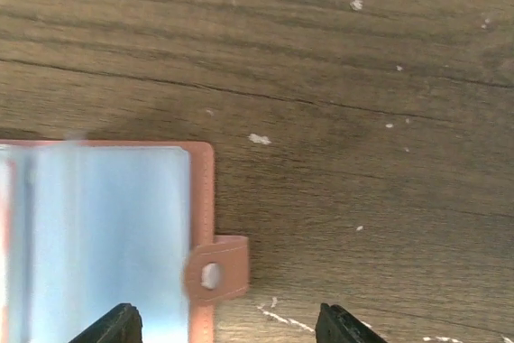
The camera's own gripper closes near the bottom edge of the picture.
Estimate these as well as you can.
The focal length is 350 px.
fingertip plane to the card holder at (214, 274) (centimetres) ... 4.5
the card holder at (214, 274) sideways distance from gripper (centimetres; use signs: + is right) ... -0.6
